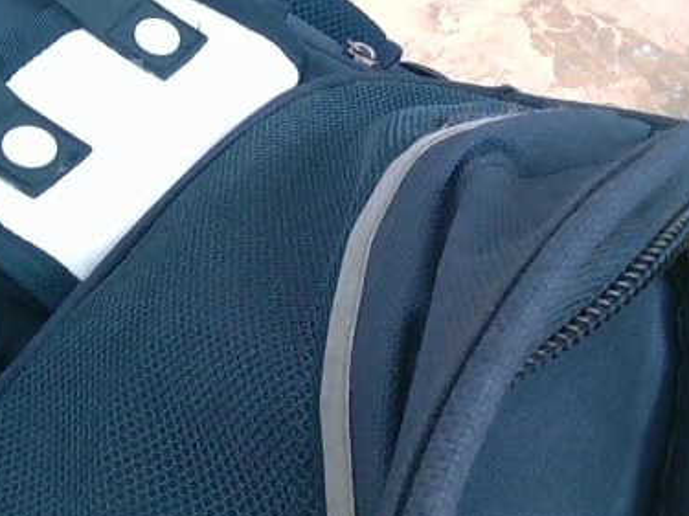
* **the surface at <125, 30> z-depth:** 9 inches.
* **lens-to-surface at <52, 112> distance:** 9 inches.
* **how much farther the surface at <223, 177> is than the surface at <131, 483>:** 2 inches.
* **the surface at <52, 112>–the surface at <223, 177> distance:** 2 inches.
